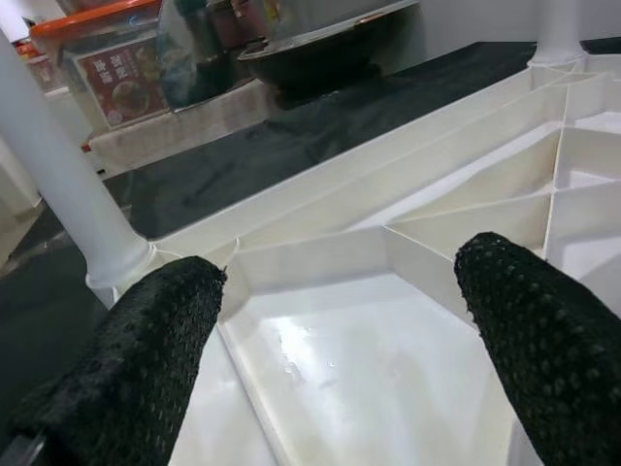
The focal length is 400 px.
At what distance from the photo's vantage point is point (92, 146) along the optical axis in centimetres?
99.9

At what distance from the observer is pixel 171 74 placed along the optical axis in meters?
1.01

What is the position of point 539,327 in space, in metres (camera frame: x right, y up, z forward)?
(0.039, -0.016, 0.069)

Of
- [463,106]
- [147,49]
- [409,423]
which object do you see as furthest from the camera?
[147,49]

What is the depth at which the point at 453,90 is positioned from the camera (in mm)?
506

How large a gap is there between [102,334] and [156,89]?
1.10 metres

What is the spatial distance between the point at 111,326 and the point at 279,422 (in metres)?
0.11

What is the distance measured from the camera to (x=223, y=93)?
3.584ft

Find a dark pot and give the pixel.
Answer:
[320,54]

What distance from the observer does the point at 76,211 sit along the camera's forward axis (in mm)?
232

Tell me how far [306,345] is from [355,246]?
6.5 cm

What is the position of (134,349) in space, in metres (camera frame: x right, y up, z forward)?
(-0.029, -0.019, 0.064)

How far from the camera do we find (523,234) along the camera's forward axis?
0.685 ft

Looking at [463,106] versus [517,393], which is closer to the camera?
[517,393]

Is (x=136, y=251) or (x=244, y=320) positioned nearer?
(x=244, y=320)

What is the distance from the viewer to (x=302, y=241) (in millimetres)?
233

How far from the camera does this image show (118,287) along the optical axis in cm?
25.8

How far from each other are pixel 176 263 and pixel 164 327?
22 millimetres
